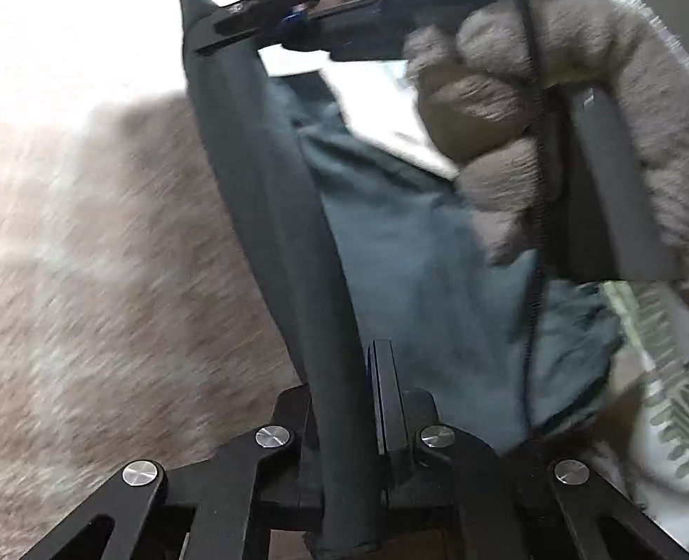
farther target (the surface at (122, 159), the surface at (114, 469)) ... The surface at (122, 159).
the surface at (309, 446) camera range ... 3.4 in.
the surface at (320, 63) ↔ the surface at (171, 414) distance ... 14.2 in.
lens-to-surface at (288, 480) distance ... 3.0 in.
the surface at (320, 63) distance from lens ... 14.8 in.
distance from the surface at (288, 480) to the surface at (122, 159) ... 5.7 in.
